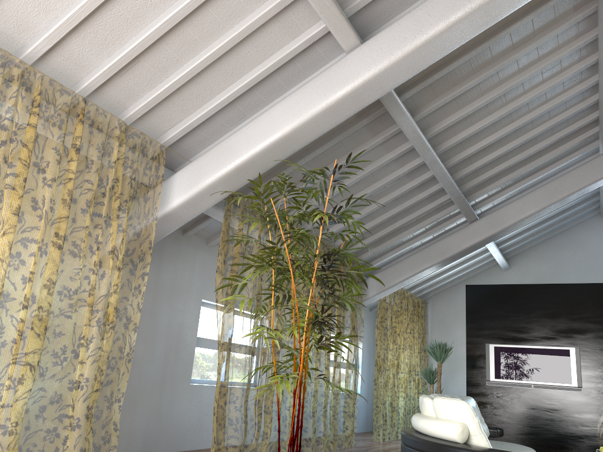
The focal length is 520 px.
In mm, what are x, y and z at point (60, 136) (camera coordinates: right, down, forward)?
(-4129, -1538, 8942)

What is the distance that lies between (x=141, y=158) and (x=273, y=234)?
267 centimetres

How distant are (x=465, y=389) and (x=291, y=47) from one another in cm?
814

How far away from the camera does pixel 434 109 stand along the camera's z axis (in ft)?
17.2

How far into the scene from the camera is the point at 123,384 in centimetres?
793

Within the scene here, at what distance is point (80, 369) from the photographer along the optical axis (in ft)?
40.4

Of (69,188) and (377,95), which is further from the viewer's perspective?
(69,188)

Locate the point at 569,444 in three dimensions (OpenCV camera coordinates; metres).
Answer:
(3.86, 3.14, 7.53)

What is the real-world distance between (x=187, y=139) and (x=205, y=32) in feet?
3.64

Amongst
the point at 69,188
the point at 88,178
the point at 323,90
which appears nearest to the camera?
the point at 323,90

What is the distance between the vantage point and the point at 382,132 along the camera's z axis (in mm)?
5378

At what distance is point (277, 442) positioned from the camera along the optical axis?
7.63 metres

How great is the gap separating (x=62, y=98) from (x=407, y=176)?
20.9 ft

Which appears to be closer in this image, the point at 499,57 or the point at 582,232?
the point at 499,57

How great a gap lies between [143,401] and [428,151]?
3.83 metres

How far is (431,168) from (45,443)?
6.77 metres

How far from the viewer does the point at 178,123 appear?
14.3 ft

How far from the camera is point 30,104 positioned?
29.9 feet

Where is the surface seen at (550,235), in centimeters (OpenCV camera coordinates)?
(474, 17, 995)

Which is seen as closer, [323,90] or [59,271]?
[323,90]

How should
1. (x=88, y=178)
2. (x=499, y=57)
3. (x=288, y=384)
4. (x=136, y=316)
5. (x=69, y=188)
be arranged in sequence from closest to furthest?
(x=288, y=384) < (x=499, y=57) < (x=136, y=316) < (x=88, y=178) < (x=69, y=188)

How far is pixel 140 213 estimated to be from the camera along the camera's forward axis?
8.89m

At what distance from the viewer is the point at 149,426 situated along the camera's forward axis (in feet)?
16.8
